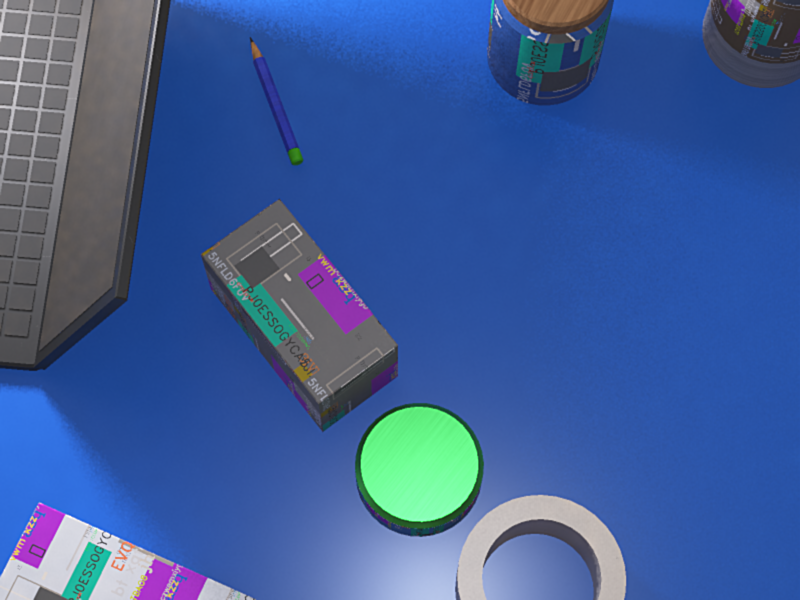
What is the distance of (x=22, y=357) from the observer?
48.89 inches

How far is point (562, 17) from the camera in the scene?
47.29 inches

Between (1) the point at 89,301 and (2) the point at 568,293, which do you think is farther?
(2) the point at 568,293

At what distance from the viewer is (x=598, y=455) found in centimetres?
123.3

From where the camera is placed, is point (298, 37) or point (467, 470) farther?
point (298, 37)

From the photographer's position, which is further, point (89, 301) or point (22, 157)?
point (22, 157)

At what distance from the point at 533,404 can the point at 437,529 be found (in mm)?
114

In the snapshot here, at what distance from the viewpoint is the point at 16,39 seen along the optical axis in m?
1.32

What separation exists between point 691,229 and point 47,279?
45.2 cm

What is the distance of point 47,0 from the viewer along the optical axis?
1.33 metres

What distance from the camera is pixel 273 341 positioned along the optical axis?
118.2 cm

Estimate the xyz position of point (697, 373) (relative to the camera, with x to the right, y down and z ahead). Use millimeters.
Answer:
(205, 51, 1252)

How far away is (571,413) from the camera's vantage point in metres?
1.24

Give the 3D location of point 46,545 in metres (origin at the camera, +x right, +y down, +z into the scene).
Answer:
(-0.224, 0.155, 1.151)

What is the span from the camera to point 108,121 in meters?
1.19

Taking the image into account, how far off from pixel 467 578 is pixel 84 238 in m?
0.33

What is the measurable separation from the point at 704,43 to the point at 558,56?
0.15m
